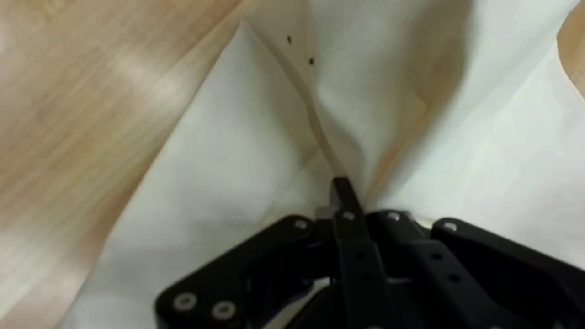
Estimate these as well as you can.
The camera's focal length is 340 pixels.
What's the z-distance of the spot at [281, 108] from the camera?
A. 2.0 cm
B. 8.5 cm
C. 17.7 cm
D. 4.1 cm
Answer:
C
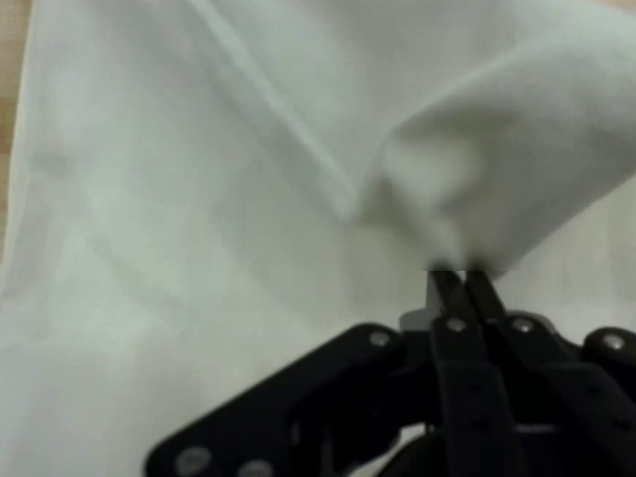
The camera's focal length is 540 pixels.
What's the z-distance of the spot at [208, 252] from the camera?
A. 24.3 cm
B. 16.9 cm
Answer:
A
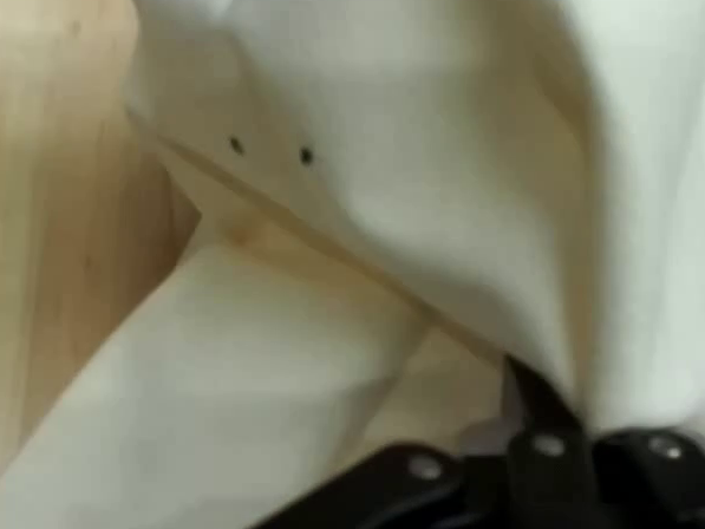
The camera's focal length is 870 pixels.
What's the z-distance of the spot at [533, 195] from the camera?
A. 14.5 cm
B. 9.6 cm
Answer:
A
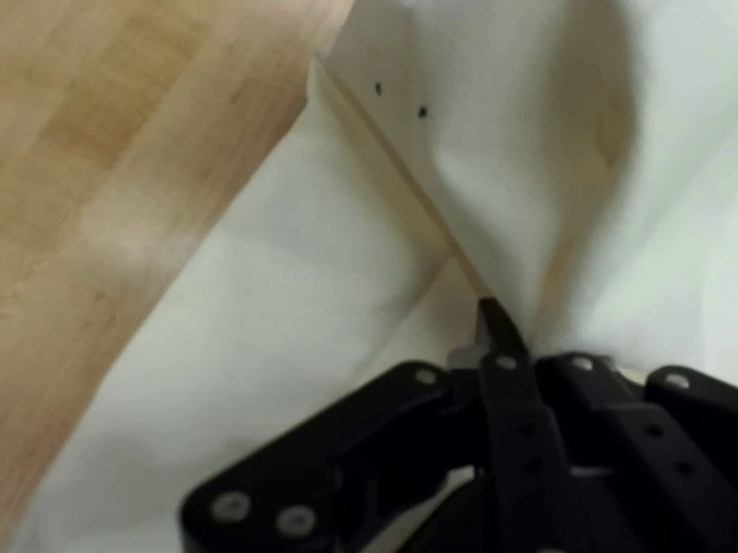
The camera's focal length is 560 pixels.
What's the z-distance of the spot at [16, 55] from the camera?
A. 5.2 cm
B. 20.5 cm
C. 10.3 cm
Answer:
B
